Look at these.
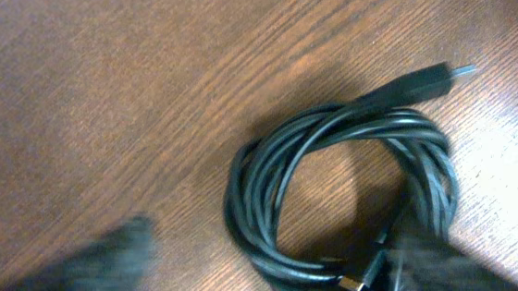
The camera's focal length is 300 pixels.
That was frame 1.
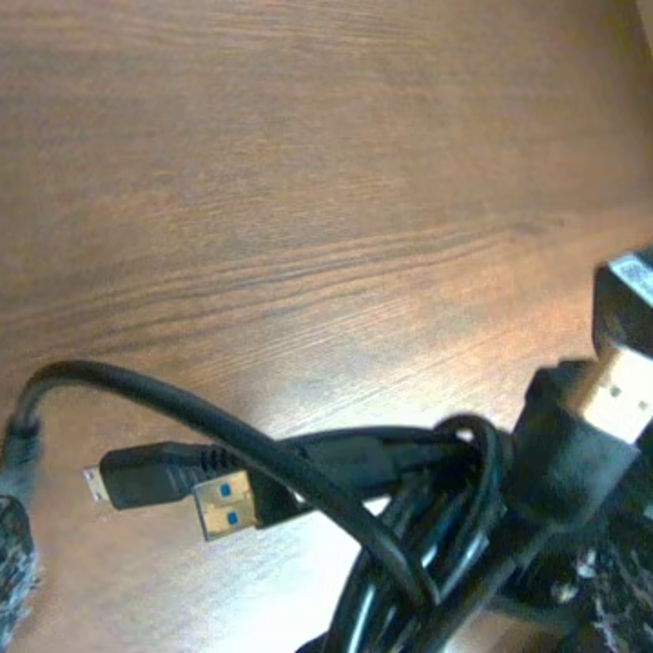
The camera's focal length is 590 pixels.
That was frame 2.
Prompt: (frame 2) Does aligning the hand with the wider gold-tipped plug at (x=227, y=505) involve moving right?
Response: no

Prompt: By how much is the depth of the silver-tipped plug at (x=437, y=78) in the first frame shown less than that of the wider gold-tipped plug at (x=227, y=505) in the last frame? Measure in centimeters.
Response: 4.8 cm

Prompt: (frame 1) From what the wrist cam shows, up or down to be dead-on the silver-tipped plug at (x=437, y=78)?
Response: up

